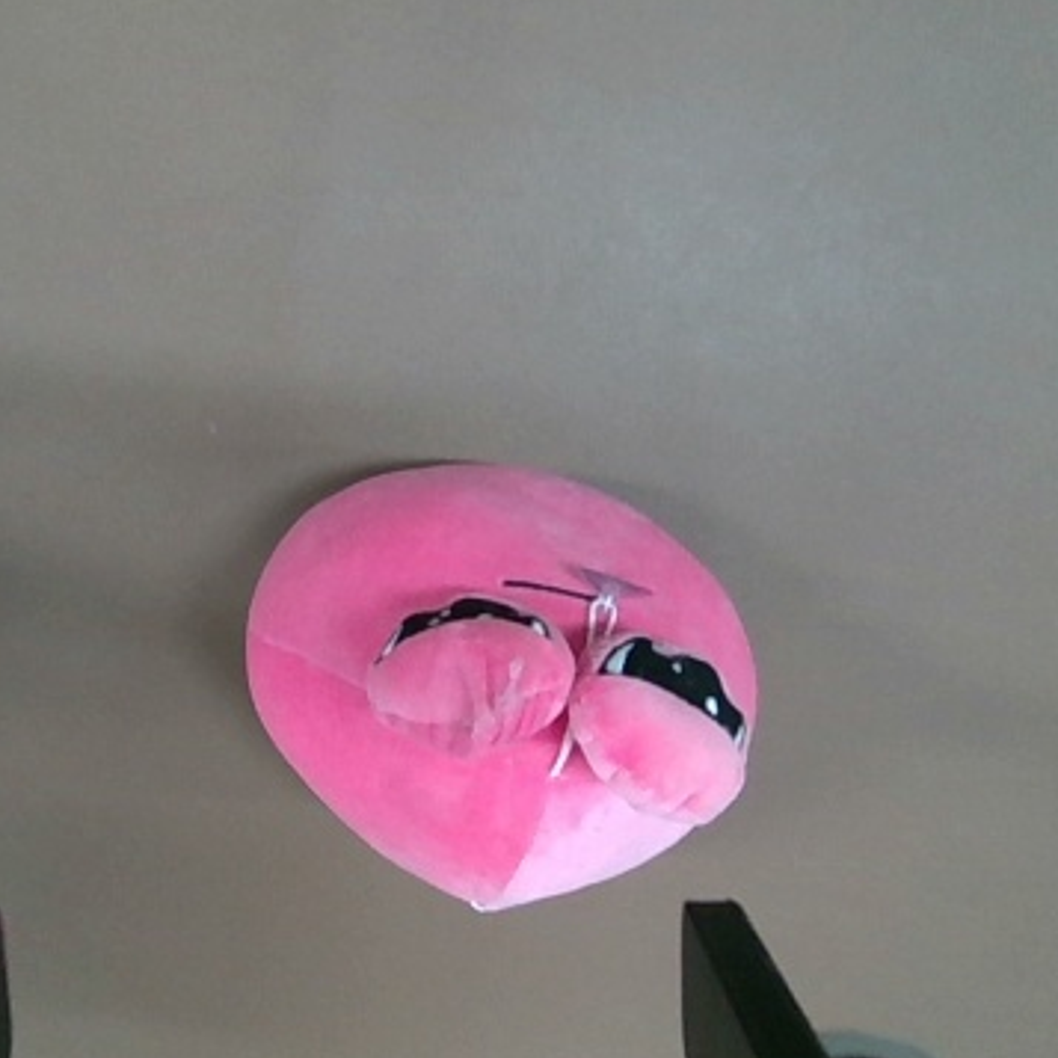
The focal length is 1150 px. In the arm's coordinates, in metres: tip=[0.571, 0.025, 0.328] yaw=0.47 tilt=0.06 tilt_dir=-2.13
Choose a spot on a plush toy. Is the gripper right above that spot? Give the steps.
Plush toy: at (505, 674)
Spot straight below the gripper: (409, 635)
Error right in the picture: about 0.027 m
Error up in the picture: about -0.004 m
Picture right, in the arm's axes = (cos(yaw), sin(yaw)) = (cos(0.47), sin(0.47)) = (0.892, 0.453)
Picture up, in the arm's axes = (-sin(yaw), cos(yaw)) = (-0.453, 0.892)
Move = error right * picture right + error up * picture up = 0.027 * (0.892, 0.453) + (-0.004) * (-0.453, 0.892) = (0.026, 0.009) m
Target = tip + move = (0.571, 0.025) + (0.026, 0.009) = (0.597, 0.034) m
Length of the move = sqrt(0.026^2 + 0.009^2) = 0.028 m
Lined up (within 0.02 m)? 0.028 >= 0.02, so no
